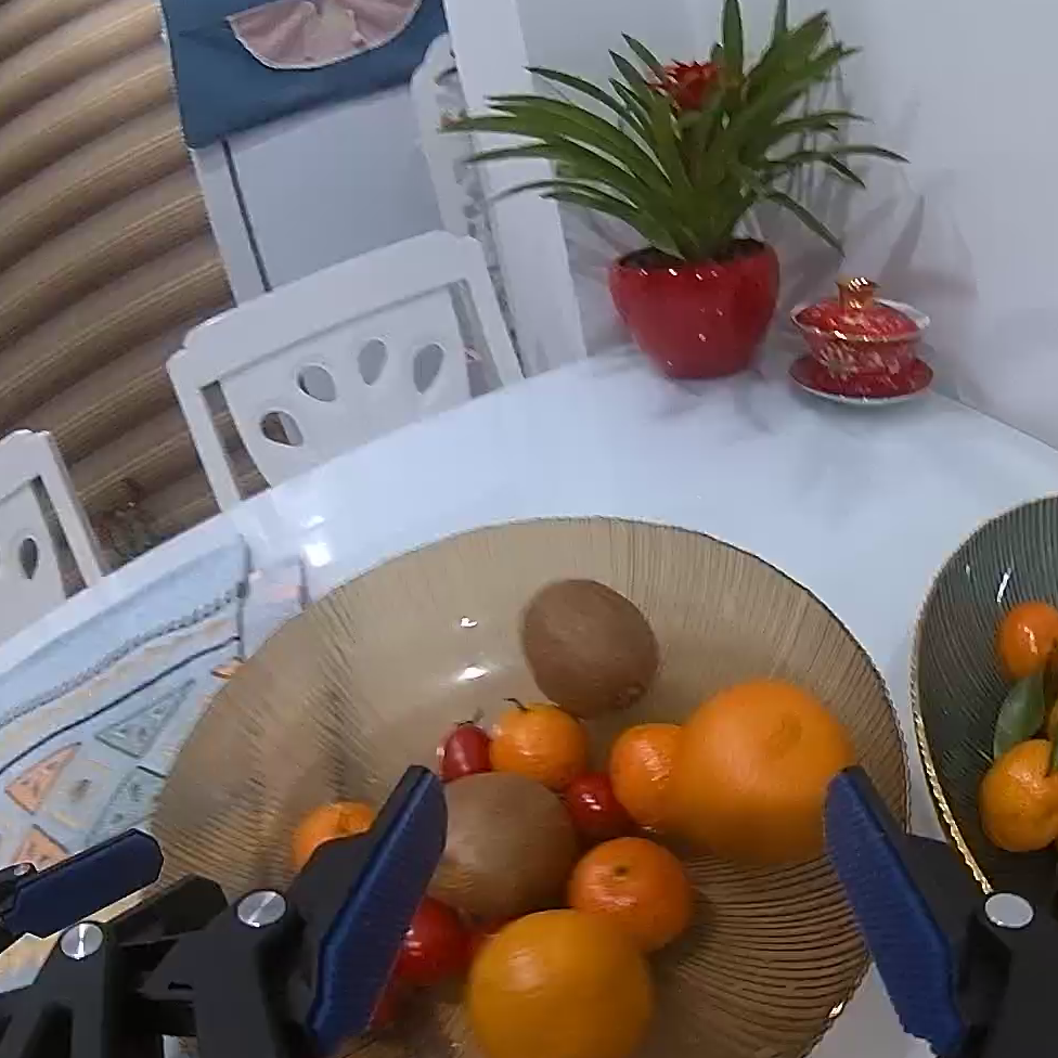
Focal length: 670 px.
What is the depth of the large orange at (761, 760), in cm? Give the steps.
Real size ≈ 5.7 cm
Endpoints: (728, 857), (788, 683)
Apparent size = √((788 - 728)² + (857 - 683)²) = 184 px
Distance = focal length × real size / apparent size = 670 × 5.7 / 184 = 20.8 cm
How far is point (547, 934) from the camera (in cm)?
17.0
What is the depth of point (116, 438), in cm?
137.9
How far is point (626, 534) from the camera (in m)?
0.29
